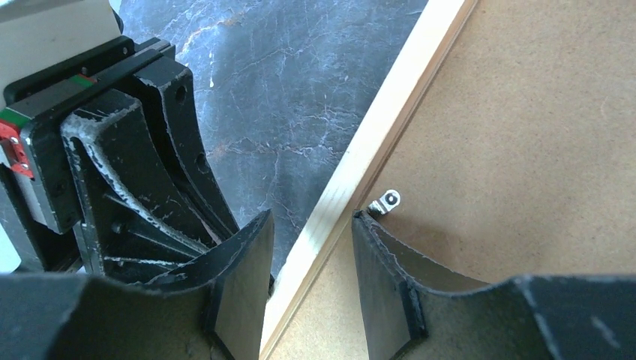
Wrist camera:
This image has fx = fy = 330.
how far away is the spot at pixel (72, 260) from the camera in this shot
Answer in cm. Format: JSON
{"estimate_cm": 14.0}

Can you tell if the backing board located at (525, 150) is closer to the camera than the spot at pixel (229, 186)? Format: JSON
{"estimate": true}

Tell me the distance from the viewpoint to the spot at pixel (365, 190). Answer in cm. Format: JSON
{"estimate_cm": 15.8}

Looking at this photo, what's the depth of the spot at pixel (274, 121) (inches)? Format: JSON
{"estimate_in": 8.2}

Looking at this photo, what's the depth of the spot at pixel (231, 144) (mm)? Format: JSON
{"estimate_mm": 233}

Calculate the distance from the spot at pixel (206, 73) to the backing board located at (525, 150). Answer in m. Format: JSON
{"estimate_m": 0.228}

